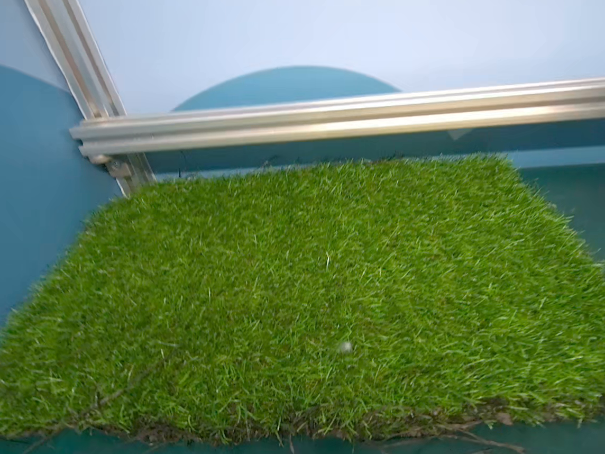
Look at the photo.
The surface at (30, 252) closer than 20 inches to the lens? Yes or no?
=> yes
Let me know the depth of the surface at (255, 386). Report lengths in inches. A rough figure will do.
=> 9 inches
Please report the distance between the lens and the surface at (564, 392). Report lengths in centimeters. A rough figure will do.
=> 18 centimeters
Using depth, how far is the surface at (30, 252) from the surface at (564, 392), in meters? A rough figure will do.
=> 0.44 meters
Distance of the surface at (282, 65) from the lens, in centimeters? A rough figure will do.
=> 41 centimeters
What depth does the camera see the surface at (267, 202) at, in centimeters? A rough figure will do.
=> 39 centimeters
